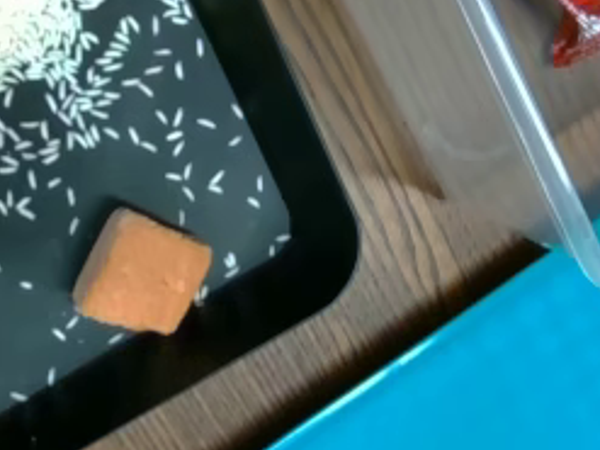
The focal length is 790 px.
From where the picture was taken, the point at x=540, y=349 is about 0.363 metres away.
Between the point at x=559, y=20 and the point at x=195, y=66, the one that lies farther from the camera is the point at x=559, y=20.
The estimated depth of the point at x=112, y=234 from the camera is 0.263 metres.
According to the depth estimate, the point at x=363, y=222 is 0.324 metres from the camera.
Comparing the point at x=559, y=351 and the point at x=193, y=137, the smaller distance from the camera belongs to the point at x=193, y=137.
